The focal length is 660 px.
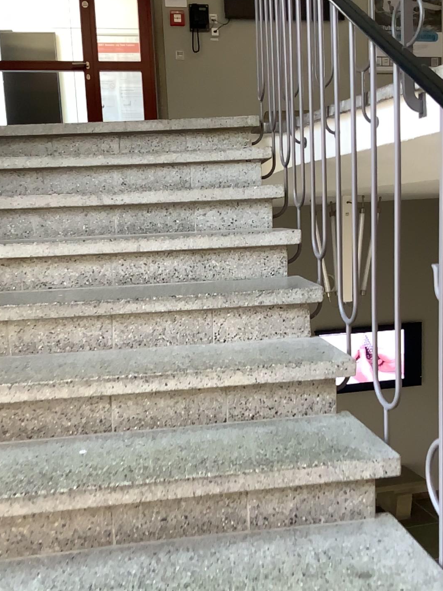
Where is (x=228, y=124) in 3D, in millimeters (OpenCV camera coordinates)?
(30, -767, 3004)

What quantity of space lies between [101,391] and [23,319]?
0.47 meters

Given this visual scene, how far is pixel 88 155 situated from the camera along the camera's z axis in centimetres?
295

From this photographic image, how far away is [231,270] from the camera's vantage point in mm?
2230

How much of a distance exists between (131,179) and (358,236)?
1262mm

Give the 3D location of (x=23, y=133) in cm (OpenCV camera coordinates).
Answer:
(-94, -77, 315)

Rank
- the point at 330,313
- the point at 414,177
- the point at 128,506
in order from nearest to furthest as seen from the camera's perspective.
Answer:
1. the point at 128,506
2. the point at 330,313
3. the point at 414,177

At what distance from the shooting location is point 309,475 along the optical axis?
4.81ft

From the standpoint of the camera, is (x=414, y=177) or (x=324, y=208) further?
(x=414, y=177)

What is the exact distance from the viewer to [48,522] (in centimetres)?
142

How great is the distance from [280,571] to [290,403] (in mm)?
521

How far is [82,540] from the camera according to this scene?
144 centimetres

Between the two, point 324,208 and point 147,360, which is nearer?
point 147,360

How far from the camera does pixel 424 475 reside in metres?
1.36

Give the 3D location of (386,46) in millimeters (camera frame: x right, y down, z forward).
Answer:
(396, -596, 1621)

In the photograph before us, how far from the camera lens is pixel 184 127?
3014 mm

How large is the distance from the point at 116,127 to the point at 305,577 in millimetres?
2349

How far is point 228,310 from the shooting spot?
2026 millimetres

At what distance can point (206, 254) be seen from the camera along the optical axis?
7.49 ft

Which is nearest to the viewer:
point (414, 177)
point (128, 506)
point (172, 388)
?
point (128, 506)

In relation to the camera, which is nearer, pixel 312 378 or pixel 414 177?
pixel 312 378

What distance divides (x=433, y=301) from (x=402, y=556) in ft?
1.81

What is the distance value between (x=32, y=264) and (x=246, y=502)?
1208 mm
